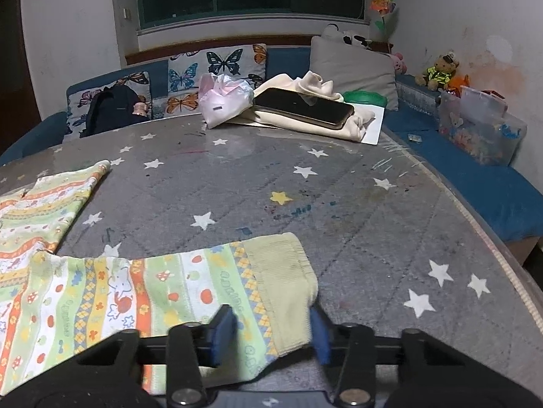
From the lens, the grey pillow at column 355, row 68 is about 150.0 cm away.
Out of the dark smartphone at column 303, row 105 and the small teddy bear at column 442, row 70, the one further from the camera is the small teddy bear.
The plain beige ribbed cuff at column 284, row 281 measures 3.6 cm across.
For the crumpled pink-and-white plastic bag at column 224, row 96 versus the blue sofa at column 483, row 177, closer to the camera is the crumpled pink-and-white plastic bag.
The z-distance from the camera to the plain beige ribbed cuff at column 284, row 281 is 17.9 cm.
